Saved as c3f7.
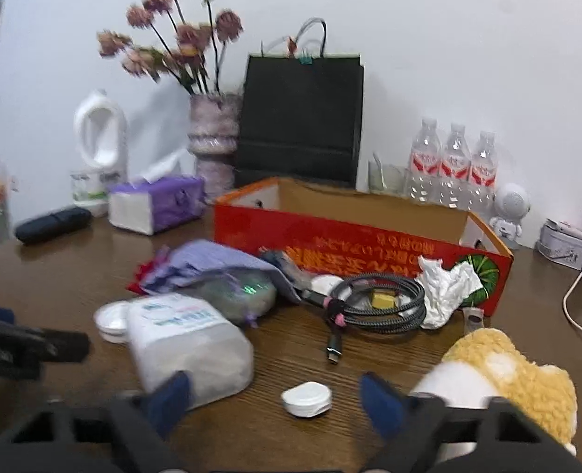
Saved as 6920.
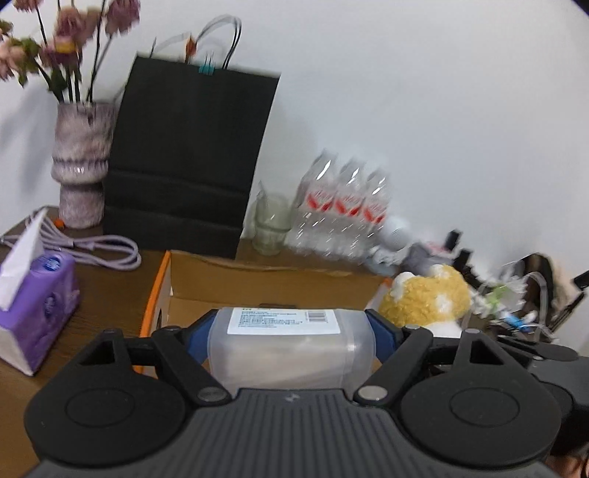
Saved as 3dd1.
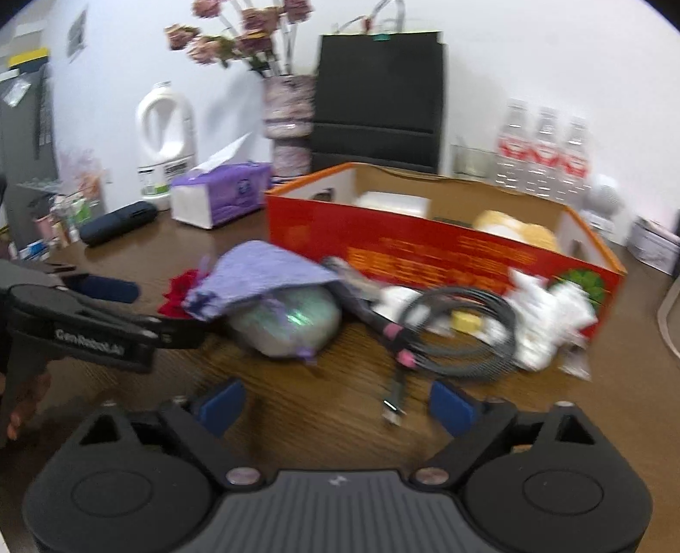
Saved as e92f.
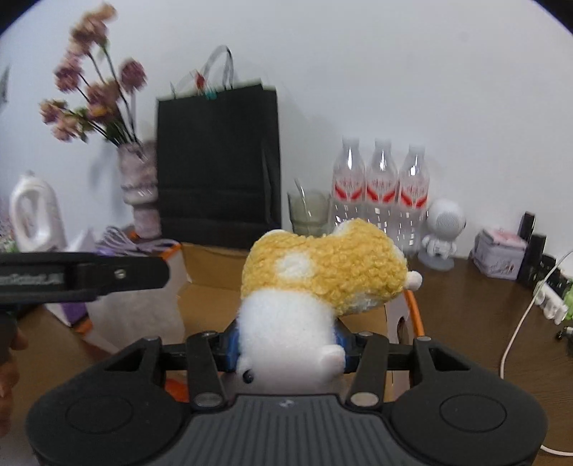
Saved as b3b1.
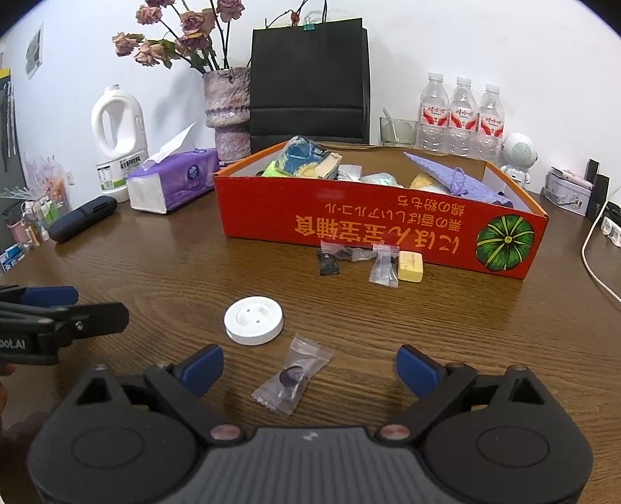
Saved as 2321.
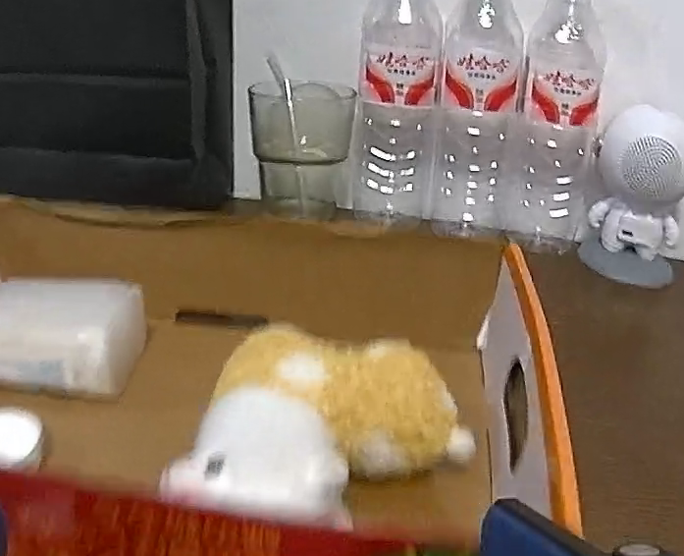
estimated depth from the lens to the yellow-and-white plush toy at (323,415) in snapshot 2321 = 0.28 metres
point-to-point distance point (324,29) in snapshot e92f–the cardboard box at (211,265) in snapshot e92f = 0.51 metres
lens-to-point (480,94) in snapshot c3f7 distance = 0.64 metres
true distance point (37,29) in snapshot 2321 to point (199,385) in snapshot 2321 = 0.33 metres
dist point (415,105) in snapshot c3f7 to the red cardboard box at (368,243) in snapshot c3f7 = 0.51 metres
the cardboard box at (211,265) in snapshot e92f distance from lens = 0.40 metres
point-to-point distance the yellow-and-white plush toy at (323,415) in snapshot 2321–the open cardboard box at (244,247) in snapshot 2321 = 0.16 metres
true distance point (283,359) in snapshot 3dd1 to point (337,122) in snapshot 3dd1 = 0.53 metres
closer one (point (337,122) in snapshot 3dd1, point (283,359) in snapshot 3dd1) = point (283,359) in snapshot 3dd1
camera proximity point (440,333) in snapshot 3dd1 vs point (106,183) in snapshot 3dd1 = point (440,333) in snapshot 3dd1
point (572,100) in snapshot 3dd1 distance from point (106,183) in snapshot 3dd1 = 1.95 metres
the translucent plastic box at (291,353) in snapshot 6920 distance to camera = 0.11 metres
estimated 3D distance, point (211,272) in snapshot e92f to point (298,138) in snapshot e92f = 0.32 metres
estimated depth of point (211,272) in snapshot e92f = 0.41 metres
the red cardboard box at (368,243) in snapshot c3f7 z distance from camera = 0.34 metres
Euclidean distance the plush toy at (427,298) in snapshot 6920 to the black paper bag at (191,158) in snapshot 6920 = 0.39 metres
